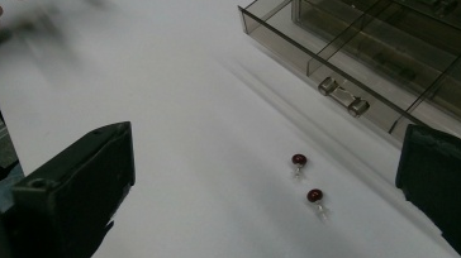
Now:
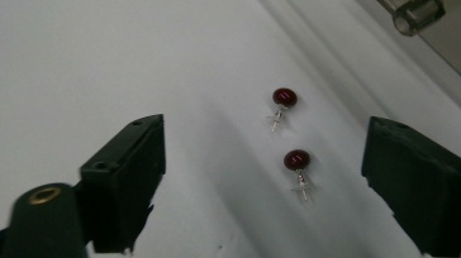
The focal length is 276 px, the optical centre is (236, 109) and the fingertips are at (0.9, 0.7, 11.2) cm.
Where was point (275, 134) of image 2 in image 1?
[297, 182]
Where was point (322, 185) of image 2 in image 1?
[333, 209]
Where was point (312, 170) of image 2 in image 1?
[325, 201]
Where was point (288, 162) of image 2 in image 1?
[309, 197]
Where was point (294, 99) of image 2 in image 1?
[305, 160]
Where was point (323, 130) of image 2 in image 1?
[327, 176]
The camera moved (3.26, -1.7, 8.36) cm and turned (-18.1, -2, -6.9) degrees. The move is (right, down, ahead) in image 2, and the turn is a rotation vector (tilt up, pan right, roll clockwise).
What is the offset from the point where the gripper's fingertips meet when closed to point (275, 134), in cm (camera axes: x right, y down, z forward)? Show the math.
In image 1: (297, 182)
Lens distortion: small
With the camera's turn undone = (297, 182) rotated by (18.1, 2, 6.9) degrees = (301, 101)
Disparity in y = 101 − 134 = -33 px
Pixels from centre = 101 − 109 = -8 px
Depth = (focal length × move down − pixels from centre × move ahead) / disparity = (276 × (-1.7) − (-8) × 8.36) / (-33) = (-469.2 − (-66.88)) / (-33) = -402.32 / (-33) = 12.2 cm
Right of the camera = (x − centre x) × depth / focal length = (275 − 236) × 12.2 / 276 = 1.7 cm
Down from the camera = (y − centre y) × depth / focal length = (134 − 109) × 12.2 / 276 = 1.1 cm
Offset = (right, down, depth) − fingertips = (1.7, 1.1, 12.2) − (0.9, 0.7, 11.2) = (0.8, 0.4, 1.0) cm
Between the fingers? maybe
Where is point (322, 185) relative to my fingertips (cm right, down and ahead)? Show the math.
In image 1: (333, 209)
Lens distortion: small
With the camera's turn undone = (333, 209) rotated by (18.1, 2, 6.9) degrees = (330, 129)
Disparity in y = 129 − 185 = -56 px
Pixels from centre = 129 − 109 = 20 px
Depth = (focal length × move down − pixels from centre × move ahead) / disparity = (276 × (-1.7) − 20 × 8.36) / (-56) = (-469.2 − 167.2) / (-56) = -636.4 / (-56) = 11.4 cm
Right of the camera = (x − centre x) × depth / focal length = (322 − 236) × 11.4 / 276 = 3.6 cm
Down from the camera = (y − centre y) × depth / focal length = (185 − 109) × 11.4 / 276 = 3.1 cm
Offset = (right, down, depth) − fingertips = (3.6, 3.1, 11.4) − (0.9, 0.7, 11.2) = (2.7, 2.4, 0.2) cm
Between the fingers? no
